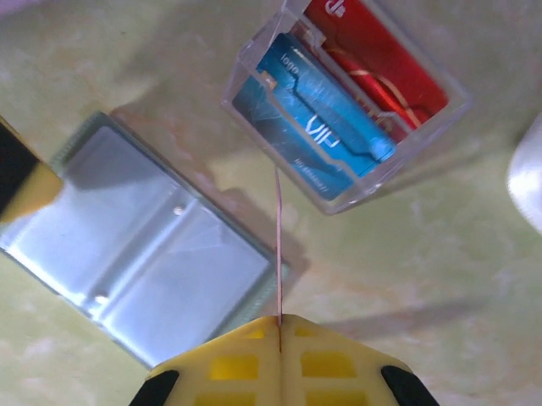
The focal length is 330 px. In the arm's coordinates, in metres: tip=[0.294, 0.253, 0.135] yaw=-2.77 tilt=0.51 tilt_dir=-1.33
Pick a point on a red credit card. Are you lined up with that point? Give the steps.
Red credit card: pixel (360, 44)
Going straight down, the gripper lands at: (265, 274)
Error right in the picture ≈ 0.051 m
Error up in the picture ≈ 0.123 m
Picture right, in the arm's axes = (cos(yaw), sin(yaw)) = (cos(-2.77), sin(-2.77)) = (-0.932, -0.363)
Picture up, in the arm's axes = (-sin(yaw), cos(yaw)) = (0.363, -0.932)
Move = error right × picture right + error up × picture up = 0.051 × (-0.932, -0.363) + 0.123 × (0.363, -0.932) = (-0.003, -0.133) m
New position = tip + move = (0.294, 0.253) + (-0.003, -0.133) = (0.291, 0.120) m
Distance to move = √((-0.003)² + (-0.133)²) = 0.133 m
Lined up (within 0.02 m)? 0.133 ≥ 0.02, so no
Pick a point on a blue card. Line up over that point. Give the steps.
Blue card: pixel (318, 105)
Going straight down, the gripper lands at: (265, 274)
Error right in the picture ≈ 0.031 m
Error up in the picture ≈ 0.095 m
Picture right, in the arm's axes = (cos(yaw), sin(yaw)) = (cos(-2.77), sin(-2.77)) = (-0.932, -0.363)
Picture up, in the arm's axes = (-sin(yaw), cos(yaw)) = (0.363, -0.932)
Move = error right × picture right + error up × picture up = 0.031 × (-0.932, -0.363) + 0.095 × (0.363, -0.932) = (0.006, -0.100) m
New position = tip + move = (0.294, 0.253) + (0.006, -0.100) = (0.300, 0.153) m
Distance to move = √(0.006² + (-0.100)²) = 0.100 m
Lined up to begin with (within 0.02 m)? 0.100 ≥ 0.02, so no
